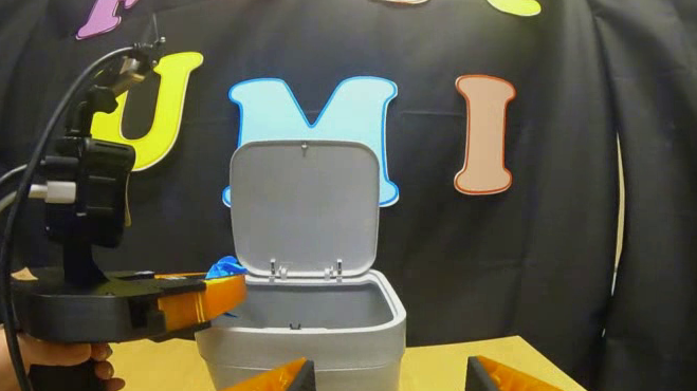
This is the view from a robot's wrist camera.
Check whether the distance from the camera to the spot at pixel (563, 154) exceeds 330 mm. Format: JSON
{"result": true}
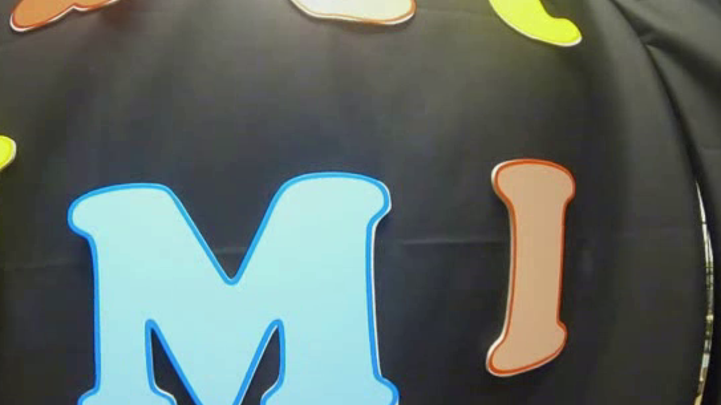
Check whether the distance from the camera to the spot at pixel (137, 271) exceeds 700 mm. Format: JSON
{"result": false}
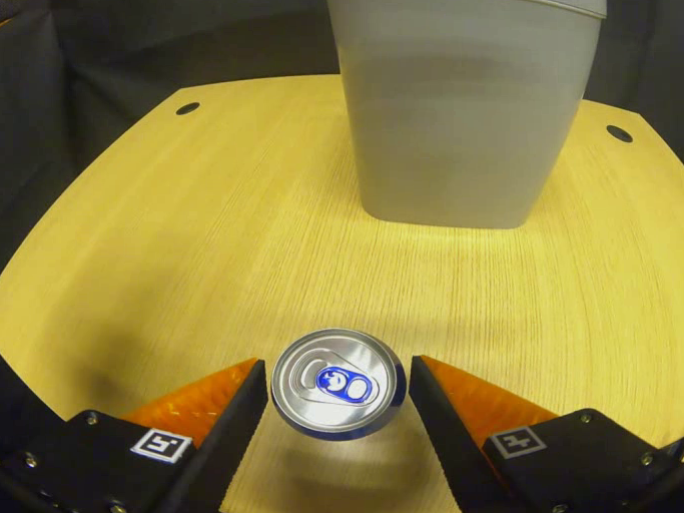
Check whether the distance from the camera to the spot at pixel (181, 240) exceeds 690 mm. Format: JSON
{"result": false}
